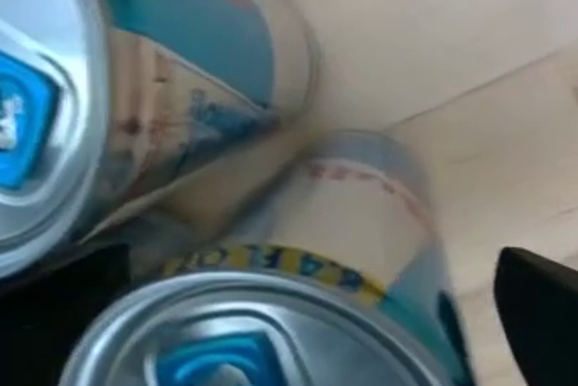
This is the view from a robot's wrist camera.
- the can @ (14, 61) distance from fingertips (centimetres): 7.1
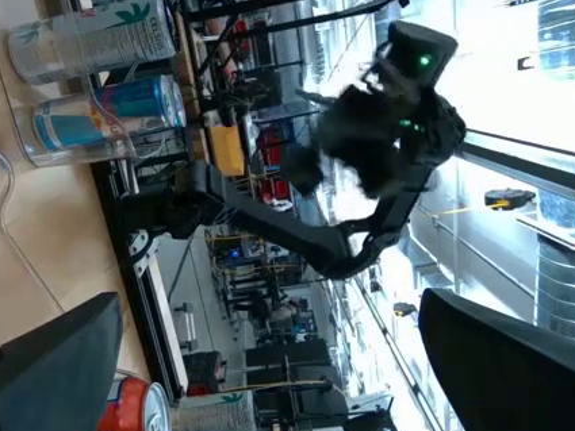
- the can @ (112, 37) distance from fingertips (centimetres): 32.7
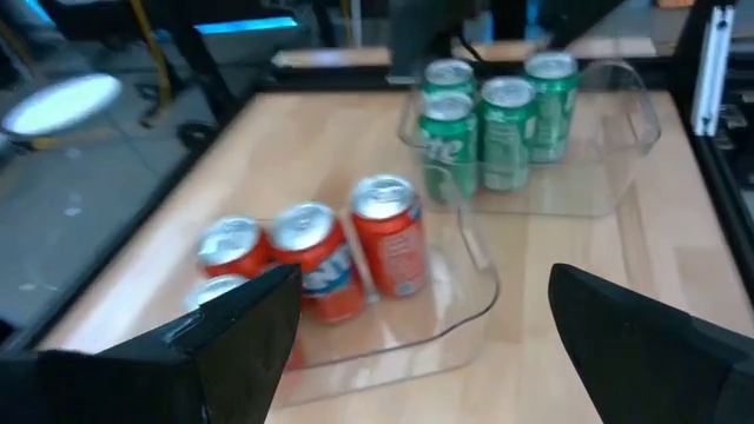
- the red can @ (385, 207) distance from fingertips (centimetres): 21.2
